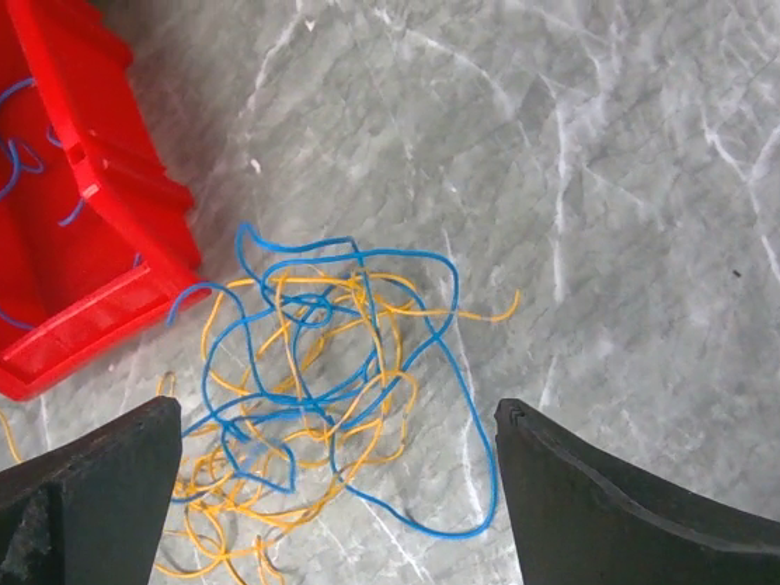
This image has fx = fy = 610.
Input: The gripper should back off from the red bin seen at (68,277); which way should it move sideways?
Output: right
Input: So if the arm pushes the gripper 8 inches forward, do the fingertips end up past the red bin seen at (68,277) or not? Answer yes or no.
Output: Yes
